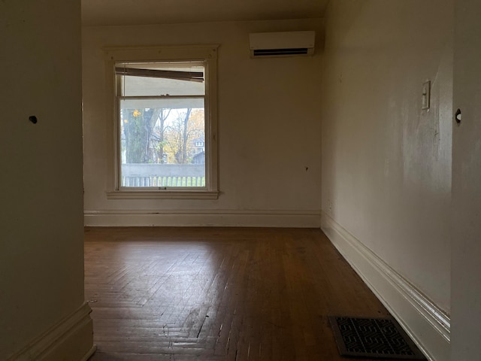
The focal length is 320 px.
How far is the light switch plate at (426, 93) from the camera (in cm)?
136.7
